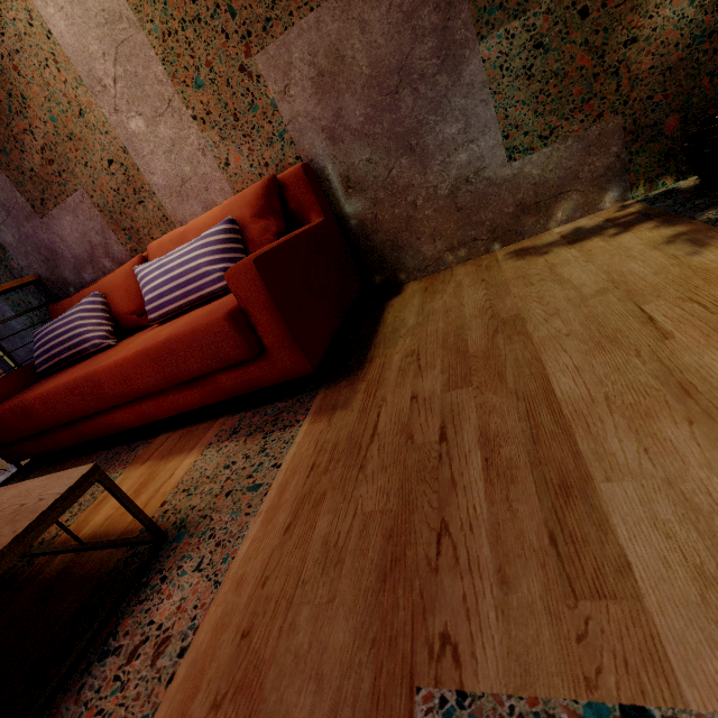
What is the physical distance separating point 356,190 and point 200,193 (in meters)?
1.01

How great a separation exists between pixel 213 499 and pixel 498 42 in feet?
7.33

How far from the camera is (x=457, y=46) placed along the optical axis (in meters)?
1.66

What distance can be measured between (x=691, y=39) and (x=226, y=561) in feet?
8.50

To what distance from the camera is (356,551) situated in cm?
77

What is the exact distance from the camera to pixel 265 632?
27.5 inches

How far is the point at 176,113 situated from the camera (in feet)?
6.73

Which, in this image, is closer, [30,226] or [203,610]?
[203,610]

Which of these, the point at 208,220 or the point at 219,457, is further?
the point at 208,220

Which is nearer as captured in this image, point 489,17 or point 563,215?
point 489,17

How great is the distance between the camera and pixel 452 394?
42.8 inches

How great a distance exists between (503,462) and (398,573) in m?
0.32

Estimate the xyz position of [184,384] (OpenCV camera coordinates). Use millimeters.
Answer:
(-775, 112, 1596)

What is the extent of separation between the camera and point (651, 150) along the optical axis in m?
1.71

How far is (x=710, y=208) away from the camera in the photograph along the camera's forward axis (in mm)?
1379

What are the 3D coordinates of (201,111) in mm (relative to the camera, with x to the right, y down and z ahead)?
(-887, -1392, 2020)

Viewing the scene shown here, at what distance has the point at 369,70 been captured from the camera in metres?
1.77

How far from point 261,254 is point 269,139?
1.11 meters

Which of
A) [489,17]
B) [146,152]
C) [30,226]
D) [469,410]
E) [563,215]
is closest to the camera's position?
[469,410]

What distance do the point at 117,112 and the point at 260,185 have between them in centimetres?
109

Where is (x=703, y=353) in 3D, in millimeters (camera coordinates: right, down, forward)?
(777, -11, 809)

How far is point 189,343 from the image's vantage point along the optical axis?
140 cm

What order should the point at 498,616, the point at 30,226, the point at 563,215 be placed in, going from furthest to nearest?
the point at 30,226 > the point at 563,215 > the point at 498,616
